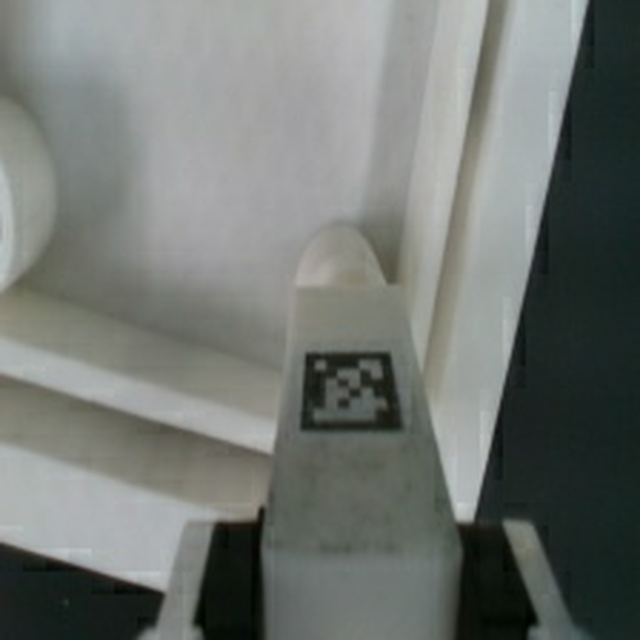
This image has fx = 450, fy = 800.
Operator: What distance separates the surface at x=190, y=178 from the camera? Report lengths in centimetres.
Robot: 15.6 cm
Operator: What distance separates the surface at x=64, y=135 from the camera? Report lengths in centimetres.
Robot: 15.1 cm
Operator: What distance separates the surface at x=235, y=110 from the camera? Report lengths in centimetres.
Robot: 15.4 cm
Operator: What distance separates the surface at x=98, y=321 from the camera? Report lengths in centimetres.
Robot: 15.6 cm
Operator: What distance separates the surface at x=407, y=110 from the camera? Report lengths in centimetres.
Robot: 15.7 cm
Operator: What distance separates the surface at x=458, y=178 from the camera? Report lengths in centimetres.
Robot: 13.7 cm
